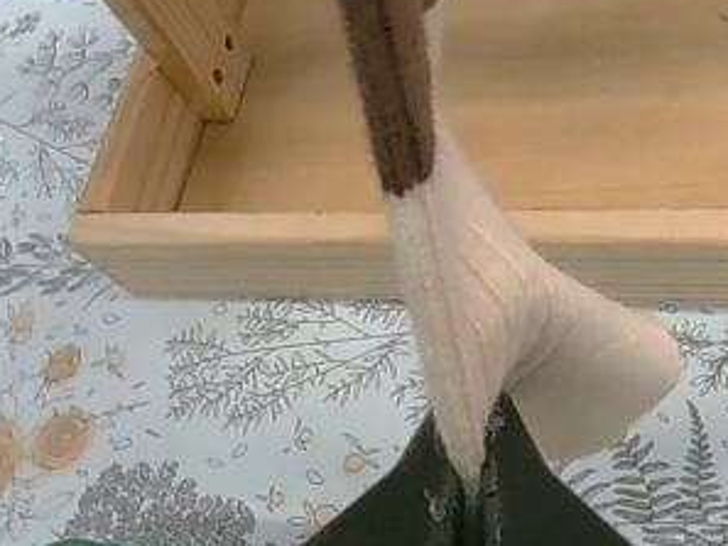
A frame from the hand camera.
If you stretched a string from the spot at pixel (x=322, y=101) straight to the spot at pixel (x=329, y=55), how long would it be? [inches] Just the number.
1.2
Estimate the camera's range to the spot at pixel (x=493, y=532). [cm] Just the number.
9.1
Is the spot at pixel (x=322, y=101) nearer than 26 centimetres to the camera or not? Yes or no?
No.
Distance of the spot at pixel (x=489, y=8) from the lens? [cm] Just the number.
48.3
